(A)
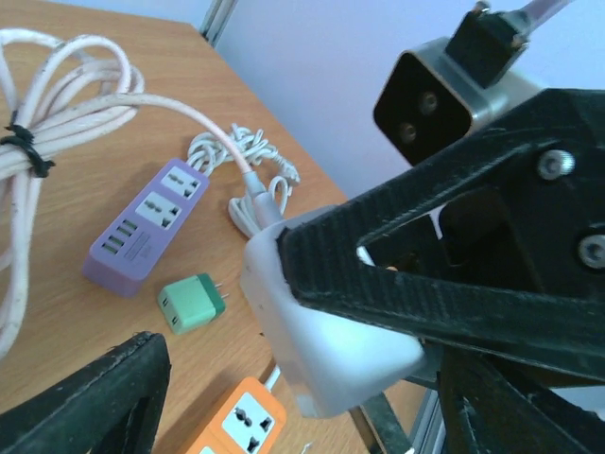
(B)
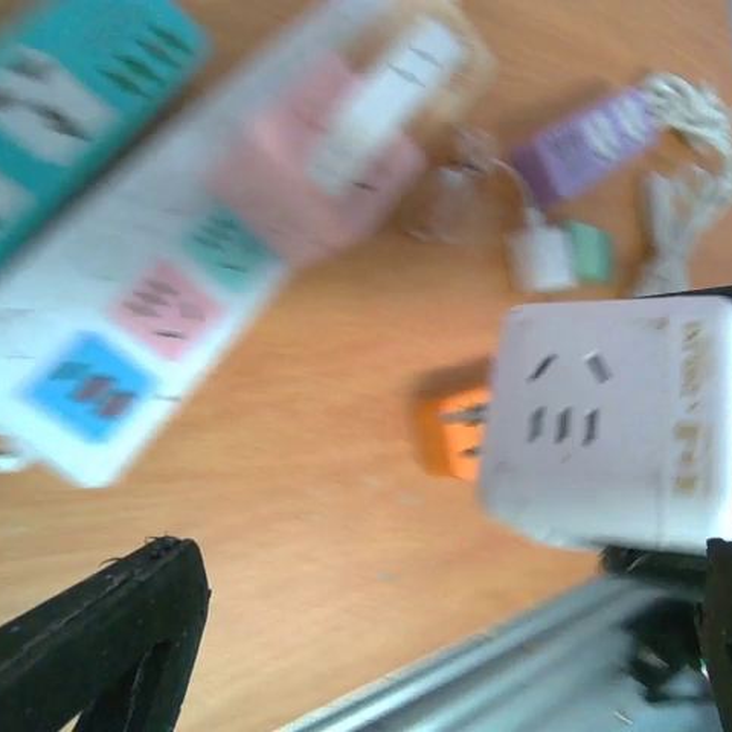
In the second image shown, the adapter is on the right.
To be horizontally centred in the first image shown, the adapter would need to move right.
